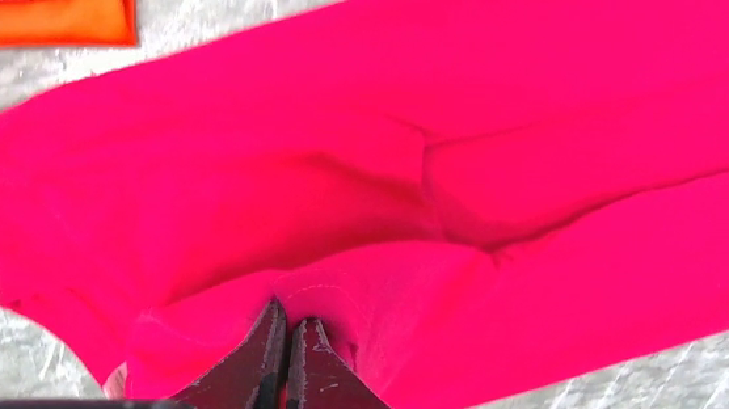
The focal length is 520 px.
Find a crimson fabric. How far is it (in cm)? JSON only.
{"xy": [470, 165], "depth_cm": 29.0}
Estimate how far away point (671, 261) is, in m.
0.31
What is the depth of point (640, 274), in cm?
30.9
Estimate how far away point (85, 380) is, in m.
0.31
